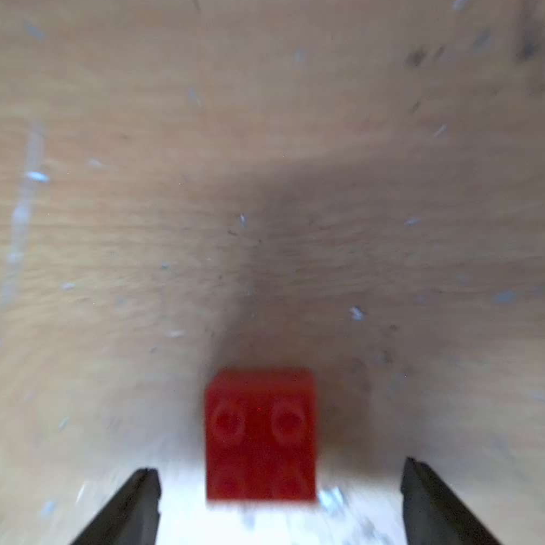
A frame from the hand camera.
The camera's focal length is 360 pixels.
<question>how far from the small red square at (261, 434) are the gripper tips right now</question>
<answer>12 mm</answer>
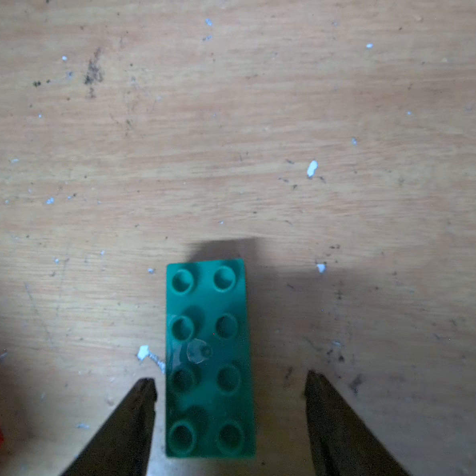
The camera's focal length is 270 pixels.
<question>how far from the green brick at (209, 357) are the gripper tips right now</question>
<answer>16 mm</answer>
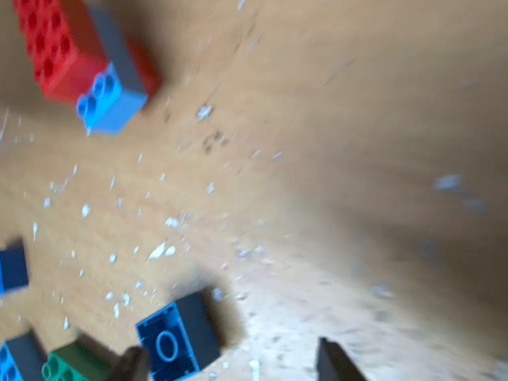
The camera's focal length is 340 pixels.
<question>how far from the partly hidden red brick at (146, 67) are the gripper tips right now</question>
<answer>157 mm</answer>
